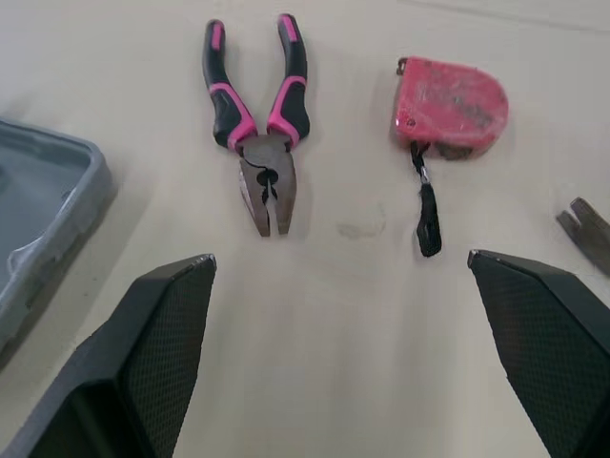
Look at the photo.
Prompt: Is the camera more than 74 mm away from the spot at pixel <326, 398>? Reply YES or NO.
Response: YES

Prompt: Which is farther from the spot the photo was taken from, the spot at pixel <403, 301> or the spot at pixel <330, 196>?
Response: spot at pixel <330, 196>

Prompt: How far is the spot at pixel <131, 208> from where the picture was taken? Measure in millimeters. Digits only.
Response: 193

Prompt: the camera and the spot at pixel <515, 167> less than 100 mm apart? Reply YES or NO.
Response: NO

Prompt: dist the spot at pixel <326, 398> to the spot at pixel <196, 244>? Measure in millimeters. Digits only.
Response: 93

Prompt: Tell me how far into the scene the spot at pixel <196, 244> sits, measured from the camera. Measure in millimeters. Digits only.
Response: 184

